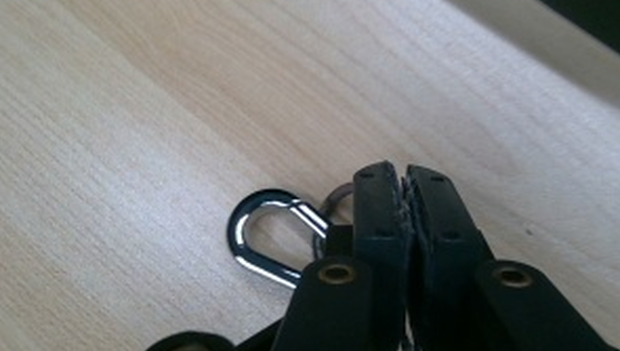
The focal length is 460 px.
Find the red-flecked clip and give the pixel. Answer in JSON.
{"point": null}

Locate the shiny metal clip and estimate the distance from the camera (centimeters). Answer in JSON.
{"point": [267, 238], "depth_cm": 13.1}

